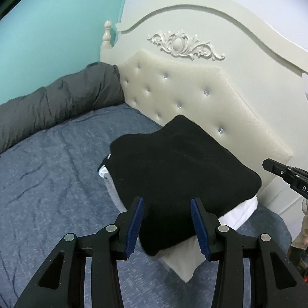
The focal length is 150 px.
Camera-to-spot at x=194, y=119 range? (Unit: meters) Looks like 0.532 m.
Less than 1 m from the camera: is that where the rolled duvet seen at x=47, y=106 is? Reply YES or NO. YES
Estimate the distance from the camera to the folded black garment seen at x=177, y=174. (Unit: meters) 0.188 m from the camera.
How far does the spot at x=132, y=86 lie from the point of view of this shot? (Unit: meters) Estimated at 0.737 m.
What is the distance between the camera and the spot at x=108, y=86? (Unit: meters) Somewhere near 0.707 m.
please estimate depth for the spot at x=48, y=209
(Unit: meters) 0.352 m.
